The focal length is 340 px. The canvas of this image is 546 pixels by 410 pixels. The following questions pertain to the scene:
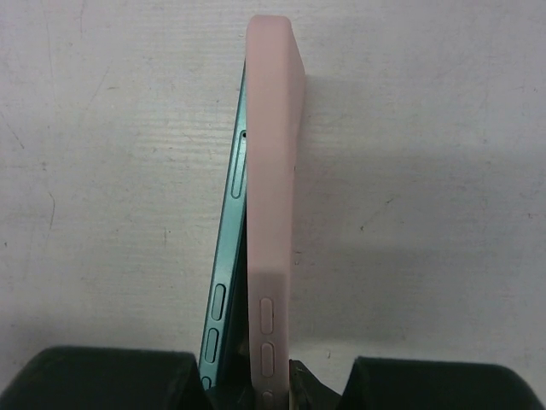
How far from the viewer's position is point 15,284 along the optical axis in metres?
0.177

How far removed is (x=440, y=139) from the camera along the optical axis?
14.0 centimetres

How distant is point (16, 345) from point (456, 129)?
247 millimetres

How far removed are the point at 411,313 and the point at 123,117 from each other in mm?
161

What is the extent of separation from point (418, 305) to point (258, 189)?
0.116 metres

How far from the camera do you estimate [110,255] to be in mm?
167

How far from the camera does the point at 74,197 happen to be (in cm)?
16.4

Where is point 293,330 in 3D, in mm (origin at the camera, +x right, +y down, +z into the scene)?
(10, 61, 161)

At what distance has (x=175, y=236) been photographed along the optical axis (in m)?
0.161

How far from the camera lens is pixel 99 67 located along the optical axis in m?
0.152

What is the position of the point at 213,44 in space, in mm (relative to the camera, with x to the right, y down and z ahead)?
(-25, -69, 145)

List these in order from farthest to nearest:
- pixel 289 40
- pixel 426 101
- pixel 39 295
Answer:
pixel 39 295, pixel 426 101, pixel 289 40

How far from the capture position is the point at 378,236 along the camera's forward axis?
0.149 meters

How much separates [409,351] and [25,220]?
0.201 m

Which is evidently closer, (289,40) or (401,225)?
(289,40)

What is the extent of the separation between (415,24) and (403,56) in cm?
1.3

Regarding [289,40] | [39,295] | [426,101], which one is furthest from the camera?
[39,295]

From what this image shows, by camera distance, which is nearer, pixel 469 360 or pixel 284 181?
pixel 284 181

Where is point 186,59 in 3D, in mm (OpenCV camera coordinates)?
(-37, -64, 147)

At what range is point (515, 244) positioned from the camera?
0.143 meters

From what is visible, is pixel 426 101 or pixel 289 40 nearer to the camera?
pixel 289 40

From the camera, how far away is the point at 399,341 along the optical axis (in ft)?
0.511
